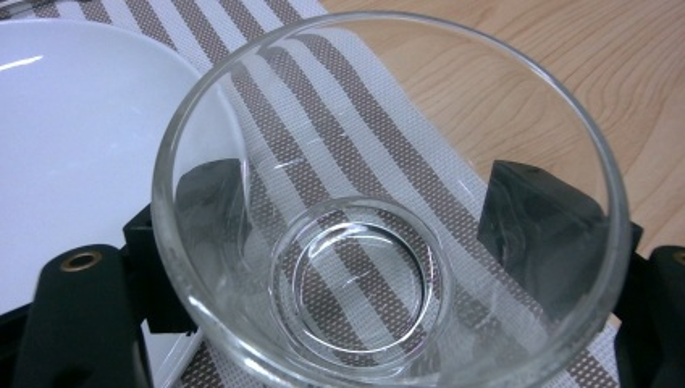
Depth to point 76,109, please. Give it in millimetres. 162
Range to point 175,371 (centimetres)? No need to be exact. 10
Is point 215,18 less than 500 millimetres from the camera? Yes.
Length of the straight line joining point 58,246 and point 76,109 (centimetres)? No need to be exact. 7
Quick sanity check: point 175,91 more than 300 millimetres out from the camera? No.
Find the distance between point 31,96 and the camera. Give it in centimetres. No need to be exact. 16
